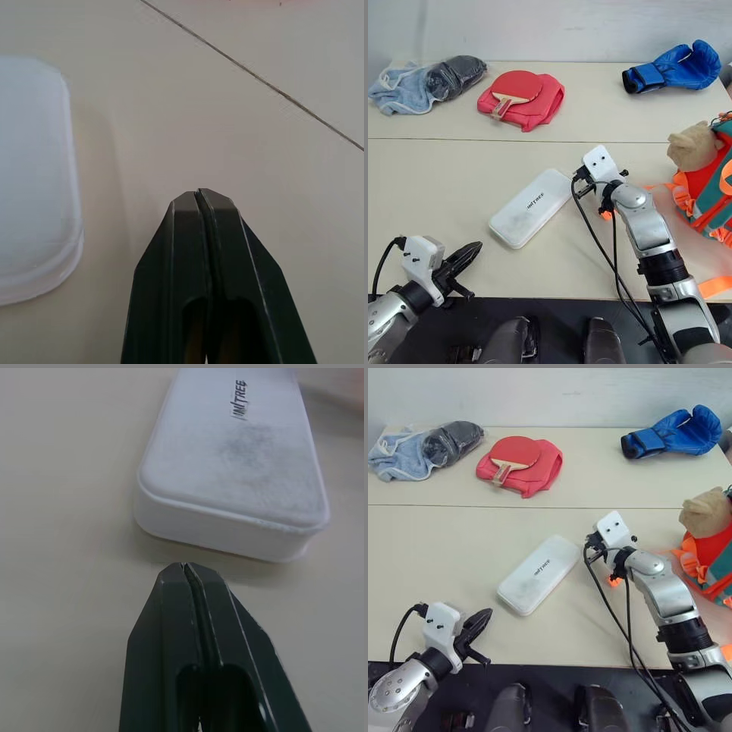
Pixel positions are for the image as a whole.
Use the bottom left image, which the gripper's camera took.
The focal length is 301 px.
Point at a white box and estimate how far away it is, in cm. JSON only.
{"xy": [234, 467], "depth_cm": 12.1}
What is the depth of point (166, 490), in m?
0.112
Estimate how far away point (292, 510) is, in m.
0.111
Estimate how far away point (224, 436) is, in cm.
13.3
